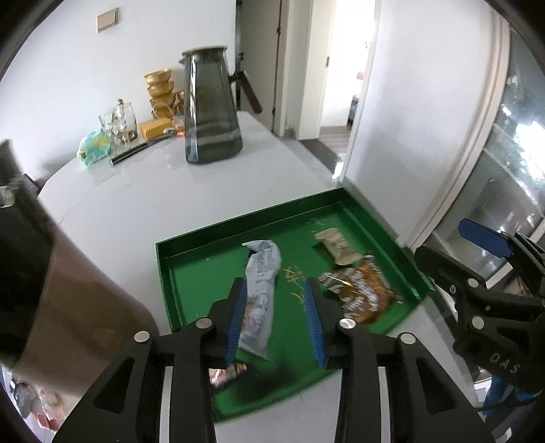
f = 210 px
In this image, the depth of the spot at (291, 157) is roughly 44.9cm.
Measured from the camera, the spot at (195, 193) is 35.3cm away.
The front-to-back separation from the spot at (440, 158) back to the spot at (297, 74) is 89.3cm.
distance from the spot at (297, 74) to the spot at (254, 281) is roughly 222.5cm
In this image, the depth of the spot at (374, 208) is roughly 144.5cm.
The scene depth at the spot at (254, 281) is 21.8cm.
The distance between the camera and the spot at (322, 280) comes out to 22.4cm.
